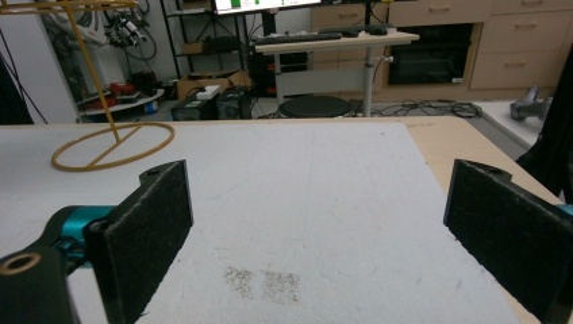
which nearer point column 558, row 118 vs point column 477, row 103 ... point column 558, row 118
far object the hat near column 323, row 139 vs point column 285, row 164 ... no hat in view
